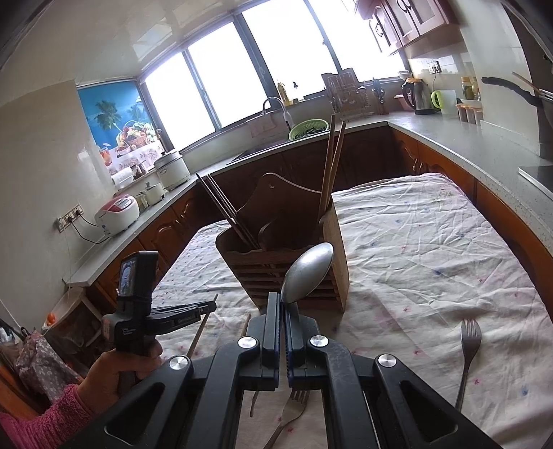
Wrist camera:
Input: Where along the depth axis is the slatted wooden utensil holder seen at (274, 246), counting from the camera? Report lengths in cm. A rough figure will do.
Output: Its depth is about 26 cm.
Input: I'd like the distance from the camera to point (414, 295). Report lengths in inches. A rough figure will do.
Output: 9 in.
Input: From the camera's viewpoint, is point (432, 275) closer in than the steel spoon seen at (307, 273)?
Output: nope
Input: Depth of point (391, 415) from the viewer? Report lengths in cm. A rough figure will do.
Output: Somewhere near 4 cm.
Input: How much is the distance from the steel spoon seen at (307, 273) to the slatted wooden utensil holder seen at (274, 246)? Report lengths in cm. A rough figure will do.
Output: 16 cm or so.
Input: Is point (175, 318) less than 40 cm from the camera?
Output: yep
